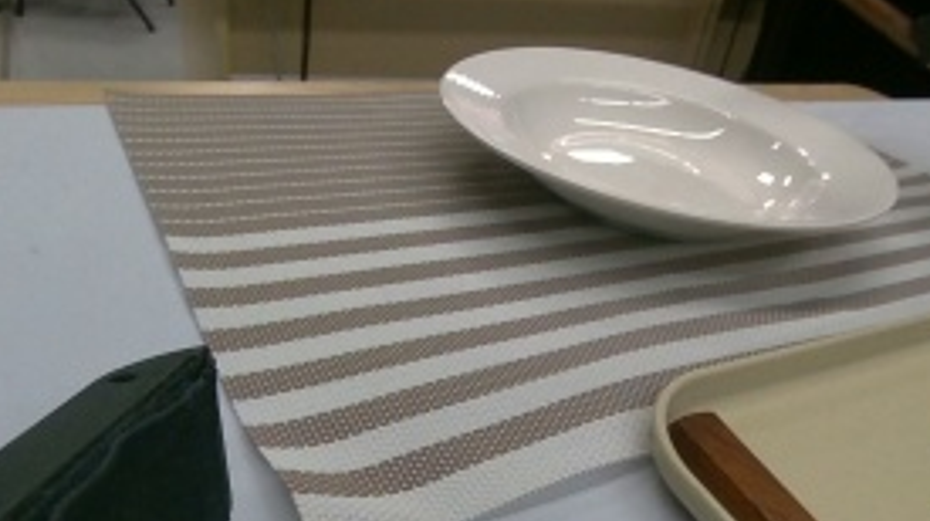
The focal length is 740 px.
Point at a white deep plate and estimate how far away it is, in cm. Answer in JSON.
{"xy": [674, 150], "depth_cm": 39.5}
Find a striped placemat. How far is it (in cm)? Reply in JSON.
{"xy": [454, 333], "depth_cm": 23.4}
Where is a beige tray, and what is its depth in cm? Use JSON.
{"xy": [843, 404], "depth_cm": 23.5}
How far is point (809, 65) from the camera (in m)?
1.50
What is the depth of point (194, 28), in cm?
156.9
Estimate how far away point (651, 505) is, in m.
0.19
